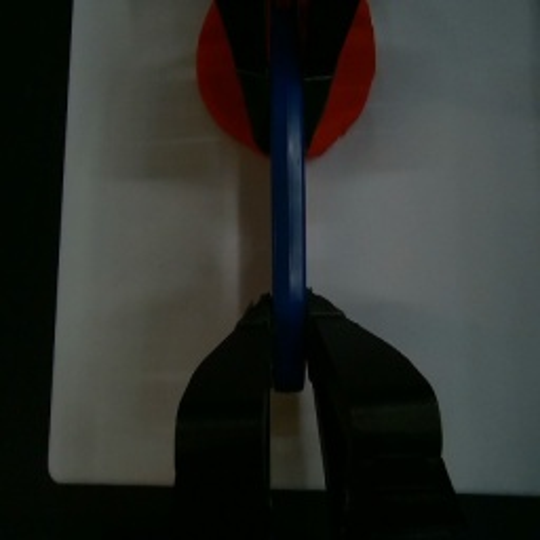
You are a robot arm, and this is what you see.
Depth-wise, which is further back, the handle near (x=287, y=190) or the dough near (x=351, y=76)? dough
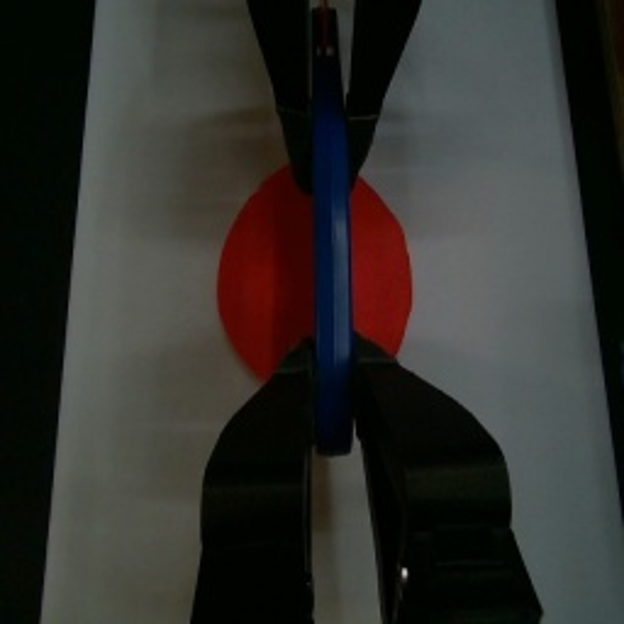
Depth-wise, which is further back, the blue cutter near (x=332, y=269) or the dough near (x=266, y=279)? dough
